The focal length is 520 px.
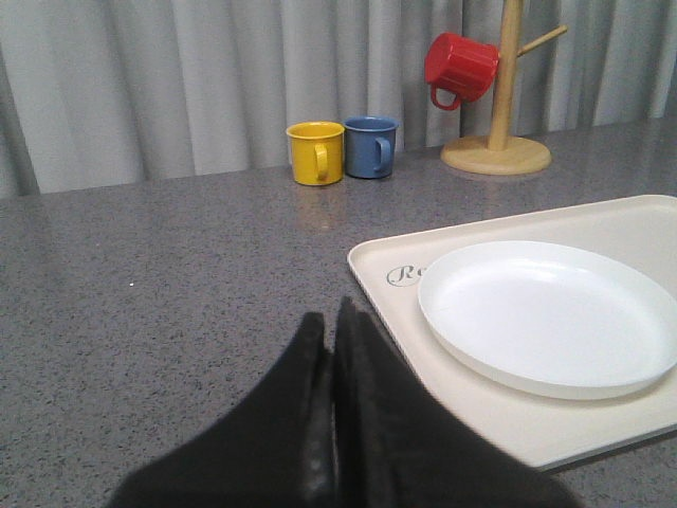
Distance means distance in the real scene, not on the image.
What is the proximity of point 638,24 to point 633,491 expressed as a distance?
785mm

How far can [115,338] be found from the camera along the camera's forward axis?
404mm

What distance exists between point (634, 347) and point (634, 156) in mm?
477

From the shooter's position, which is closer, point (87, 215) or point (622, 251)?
point (622, 251)

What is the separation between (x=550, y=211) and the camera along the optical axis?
0.558 m

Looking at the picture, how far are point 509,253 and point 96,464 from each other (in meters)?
0.358

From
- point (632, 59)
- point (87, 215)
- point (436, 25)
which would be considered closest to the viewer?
point (87, 215)

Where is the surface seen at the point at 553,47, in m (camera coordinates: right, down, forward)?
(0.332, -0.284, 0.810)

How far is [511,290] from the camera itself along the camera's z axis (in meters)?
0.439

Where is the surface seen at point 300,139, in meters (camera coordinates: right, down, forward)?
(-0.049, -0.116, 0.659)

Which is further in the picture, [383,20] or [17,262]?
[383,20]

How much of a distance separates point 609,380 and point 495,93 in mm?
473

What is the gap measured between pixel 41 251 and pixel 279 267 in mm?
258

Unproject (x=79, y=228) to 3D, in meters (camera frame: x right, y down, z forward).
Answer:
(-0.295, -0.003, 0.593)

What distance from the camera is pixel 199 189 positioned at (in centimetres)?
69.3

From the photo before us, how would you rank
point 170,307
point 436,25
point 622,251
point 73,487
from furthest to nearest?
point 436,25 > point 622,251 > point 170,307 > point 73,487

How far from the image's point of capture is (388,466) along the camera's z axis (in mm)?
64

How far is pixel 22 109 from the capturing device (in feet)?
2.127

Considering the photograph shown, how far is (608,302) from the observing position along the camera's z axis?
1.364ft

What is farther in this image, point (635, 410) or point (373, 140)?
point (373, 140)

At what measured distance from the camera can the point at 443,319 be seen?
403 millimetres

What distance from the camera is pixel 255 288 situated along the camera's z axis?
461 mm

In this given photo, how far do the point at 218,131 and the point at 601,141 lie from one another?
0.584m
